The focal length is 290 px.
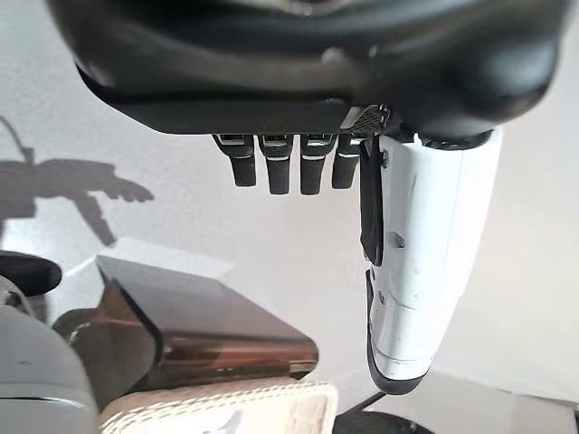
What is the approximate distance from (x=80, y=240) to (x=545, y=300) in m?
1.63

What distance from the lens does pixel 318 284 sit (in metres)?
1.02

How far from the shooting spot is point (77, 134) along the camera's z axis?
55.0 cm

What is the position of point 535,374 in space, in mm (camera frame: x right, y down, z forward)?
(1034, 698, 1264)

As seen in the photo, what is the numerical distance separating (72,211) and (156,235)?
15.7cm

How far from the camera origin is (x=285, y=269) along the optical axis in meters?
0.91

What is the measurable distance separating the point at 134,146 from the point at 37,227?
0.23 metres

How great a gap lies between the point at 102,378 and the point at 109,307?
0.13 m

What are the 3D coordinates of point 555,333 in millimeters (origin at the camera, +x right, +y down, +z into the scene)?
(1074, 497, 1212)

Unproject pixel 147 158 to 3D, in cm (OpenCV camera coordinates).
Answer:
(-32.3, -11.9, 63.6)

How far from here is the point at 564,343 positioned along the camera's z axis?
3.903ft

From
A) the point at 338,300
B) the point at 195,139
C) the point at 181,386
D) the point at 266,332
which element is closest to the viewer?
the point at 181,386

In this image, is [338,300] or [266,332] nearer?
[266,332]

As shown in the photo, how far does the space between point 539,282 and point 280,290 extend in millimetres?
1123

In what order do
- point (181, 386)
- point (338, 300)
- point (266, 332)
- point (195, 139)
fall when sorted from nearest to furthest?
1. point (181, 386)
2. point (266, 332)
3. point (195, 139)
4. point (338, 300)

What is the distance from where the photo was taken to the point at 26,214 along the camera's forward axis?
497mm

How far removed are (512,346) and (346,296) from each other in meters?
0.85

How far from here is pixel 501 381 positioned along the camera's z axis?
135.5cm

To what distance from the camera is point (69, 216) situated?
1.764 ft

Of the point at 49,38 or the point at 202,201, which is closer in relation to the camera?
the point at 49,38

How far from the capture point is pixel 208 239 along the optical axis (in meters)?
0.73

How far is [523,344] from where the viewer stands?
1.29 meters

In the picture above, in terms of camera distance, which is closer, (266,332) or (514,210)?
(266,332)
